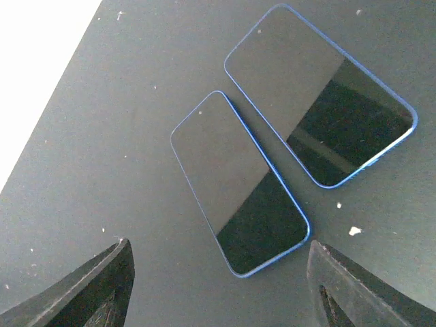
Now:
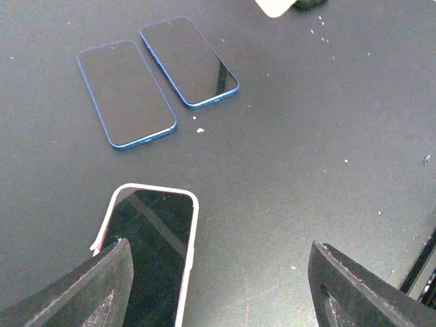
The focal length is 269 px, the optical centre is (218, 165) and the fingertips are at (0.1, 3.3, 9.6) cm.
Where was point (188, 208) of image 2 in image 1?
out of view
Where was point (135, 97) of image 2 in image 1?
[246, 190]
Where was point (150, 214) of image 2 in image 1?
out of view
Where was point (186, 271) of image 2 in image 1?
out of view
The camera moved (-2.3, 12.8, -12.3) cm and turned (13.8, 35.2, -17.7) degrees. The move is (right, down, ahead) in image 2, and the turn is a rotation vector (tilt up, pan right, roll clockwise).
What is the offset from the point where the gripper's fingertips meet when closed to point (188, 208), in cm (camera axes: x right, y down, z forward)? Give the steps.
Match in image 1: out of view, so can't triangulate
Depth by eye ≈ 23.5 cm
Right of the camera = (x - centre x) · depth / focal length = (188 - 218) · 23.5 / 269 = -2.6 cm
Down from the camera = (y - centre y) · depth / focal length = (208 - 165) · 23.5 / 269 = 3.8 cm
From the fingertips = (right, down, depth) - fingertips = (-2.6, 3.8, 23.5) - (0.1, 3.3, 9.6) = (-2.7, 0.5, 13.9) cm
Is that point where the fingertips would close? no
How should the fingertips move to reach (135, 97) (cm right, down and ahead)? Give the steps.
Match in image 1: (246, 190)
Lens distortion: small
With the camera's turn undone = (246, 190) rotated by (-13.8, -35.2, 17.7) degrees = (42, 248)
Parallax in y = 248 - 97 = 151 px
Pixels from centre = 248 - 165 = 83 px
Depth = (focal length · move down - pixels from centre · move ahead) / parallax = (269 · 12.8 - 83 · (-12.3)) / 151 = (3443.2 - (-1020.9)) / 151 = 4464.1 / 151 = 29.6 cm
Right of the camera = (x - centre x) · depth / focal length = (135 - 218) · 29.6 / 269 = -9.1 cm
Down from the camera = (y - centre y) · depth / focal length = (97 - 165) · 29.6 / 269 = -7.5 cm
From the fingertips = (right, down, depth) - fingertips = (-9.1, -7.5, 29.6) - (0.1, 3.3, 9.6) = (-9.2, -10.8, 20.0) cm
Is that point where the fingertips would close? no
